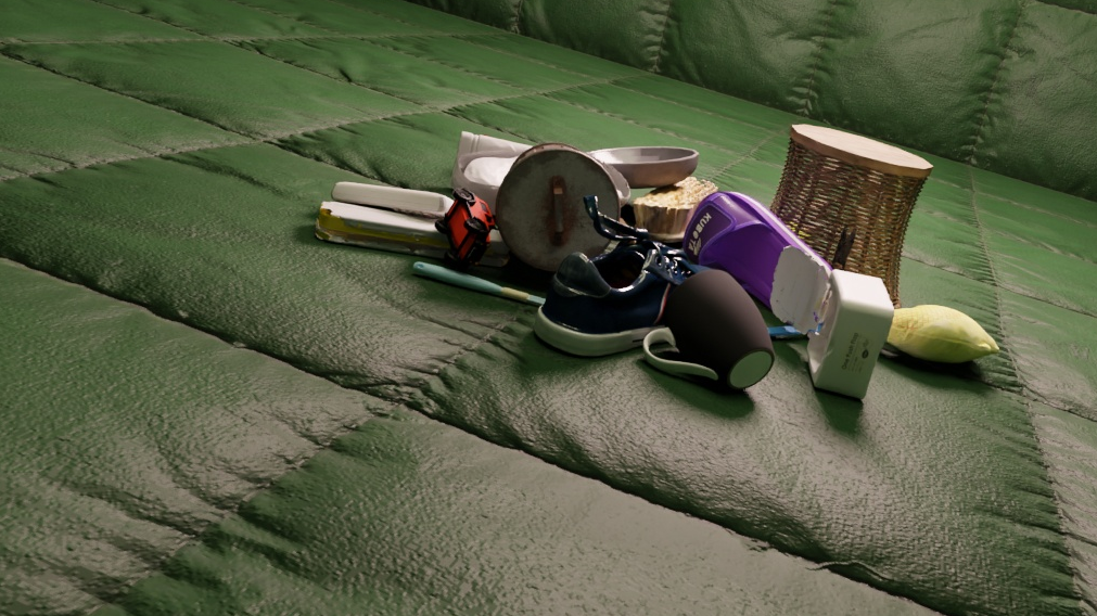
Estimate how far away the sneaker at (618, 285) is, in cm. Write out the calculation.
Edge pixels: (645, 231), (569, 354)
Real size parallel to the image plane ≈ 14.9 cm
Size in pixels = √((645 - 569)² + (354 - 231)²) = 145 px
Focal length ≈ 1000 px
Depth = focal length · real size / size in pixels = 1000 · 14.9 / 145 = 102.8 cm
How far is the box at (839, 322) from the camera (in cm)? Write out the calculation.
Edge pixels: (770, 298), (885, 342)
Real size parallel to the image plane ≈ 13.0 cm
Size in pixels = √((885 - 770)² + (342 - 298)²) = 123 px
Depth = focal length · real size / size in pixels = 1000 · 13.0 / 123 = 105.7 cm
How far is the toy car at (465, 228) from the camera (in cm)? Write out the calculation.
Edge pixels: (484, 200), (450, 261)
Real size parallel to the image plane ≈ 7.3 cm
Size in pixels = √((484 - 450)² + (261 - 200)²) = 70 px
Depth = focal length · real size / size in pixels = 1000 · 7.3 / 70 = 104.3 cm
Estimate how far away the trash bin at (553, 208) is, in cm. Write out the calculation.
Edge pixels: (582, 150), (532, 267)
Real size parallel to the image plane ≈ 14.3 cm
Size in pixels = √((582 - 532)² + (267 - 150)²) = 127 px
Depth = focal length · real size / size in pixels = 1000 · 14.3 / 127 = 112.6 cm
